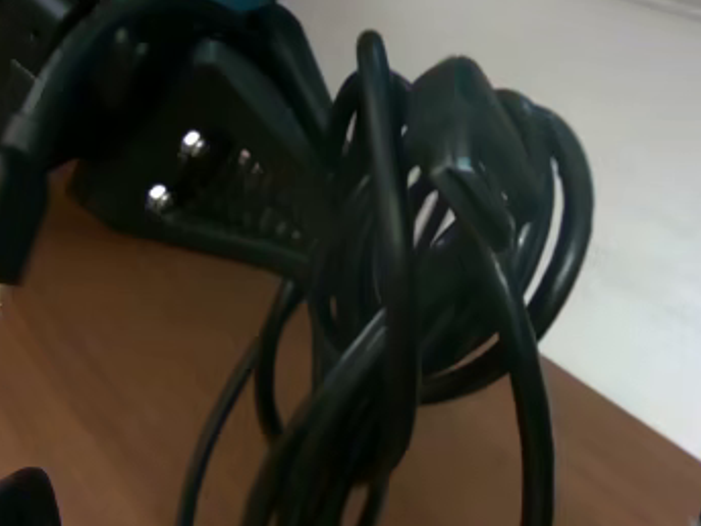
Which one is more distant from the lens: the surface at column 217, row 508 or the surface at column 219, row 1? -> The surface at column 217, row 508
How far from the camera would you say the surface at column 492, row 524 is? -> 51.5 cm
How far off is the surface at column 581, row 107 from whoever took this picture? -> 60.8 cm
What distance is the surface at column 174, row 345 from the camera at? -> 65.1 cm
